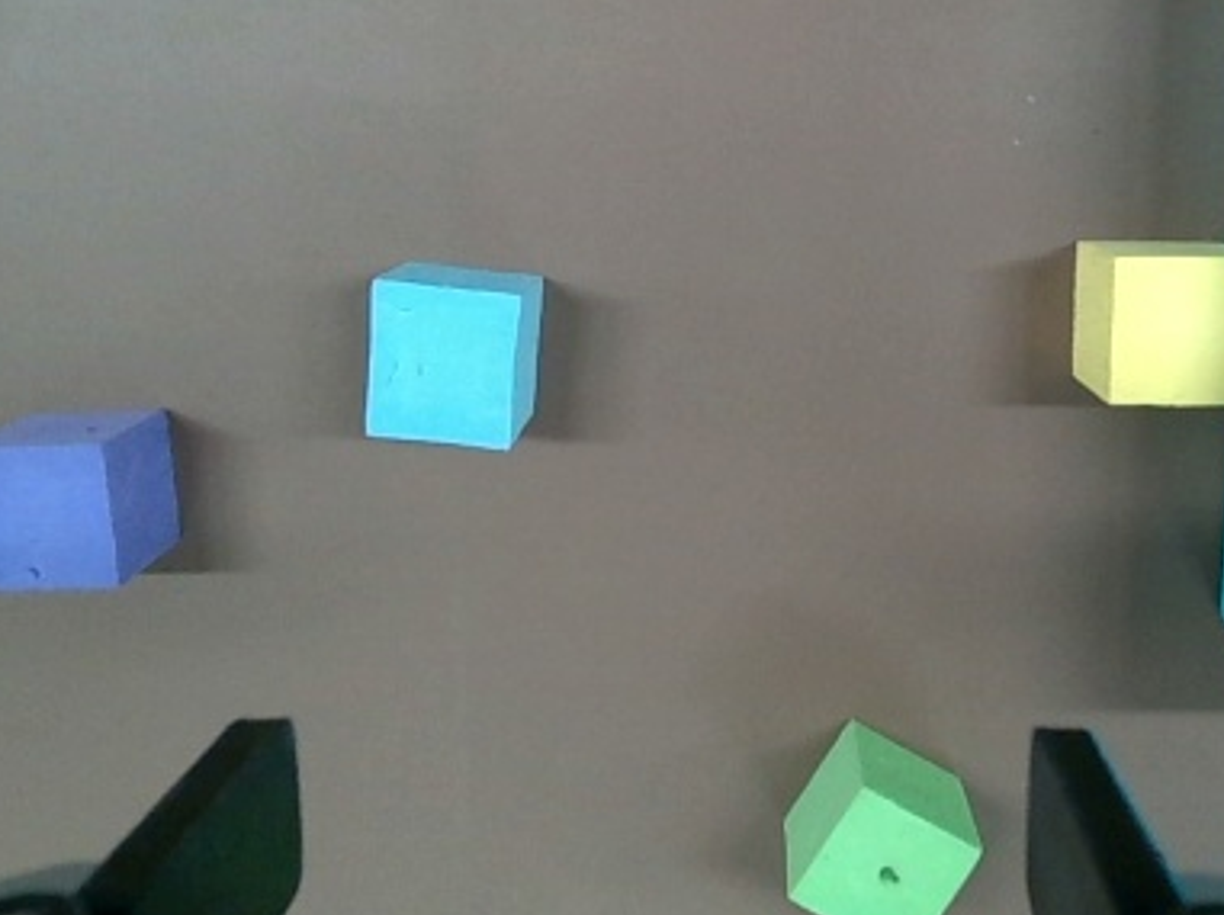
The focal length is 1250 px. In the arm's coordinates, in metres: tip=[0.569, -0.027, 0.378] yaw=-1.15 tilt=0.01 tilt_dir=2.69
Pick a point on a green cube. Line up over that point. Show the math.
Green cube: at (878, 839)
Going straight down, the gripper lands at: (727, 336)
Offset right in the picture ≈ 0.062 m
Offset up in the picture ≈ -0.205 m
Picture right, in the arm's axes = (cos(yaw), sin(yaw)) = (cos(-1.15), sin(-1.15)) = (0.408, -0.913)
Picture up, in the arm's axes = (-sin(yaw), cos(yaw)) = (0.913, 0.408)
Move = offset right × picture right + offset up × picture up = 0.062 × (0.408, -0.913) + (-0.205) × (0.913, 0.408) = (-0.162, -0.140) m
Goal = tip + move = (0.569, -0.027) + (-0.162, -0.140) = (0.407, -0.167) m
Distance to move = √((-0.162)² + (-0.140)²) = 0.214 m
Lined up to begin with (within 0.02 m)? 0.214 ≥ 0.02, so no
